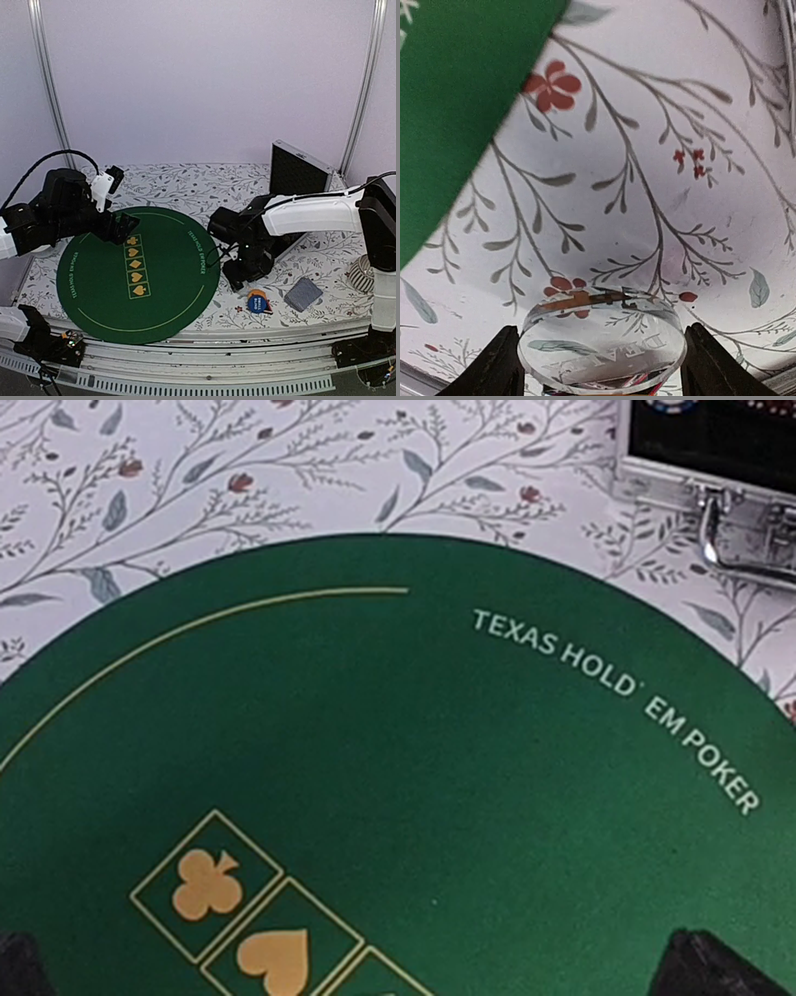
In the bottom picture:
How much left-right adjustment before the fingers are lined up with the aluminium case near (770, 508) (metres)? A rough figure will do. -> Should be 0.23 metres to the right.
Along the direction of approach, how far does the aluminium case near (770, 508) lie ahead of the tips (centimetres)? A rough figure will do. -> Around 28 centimetres to go.
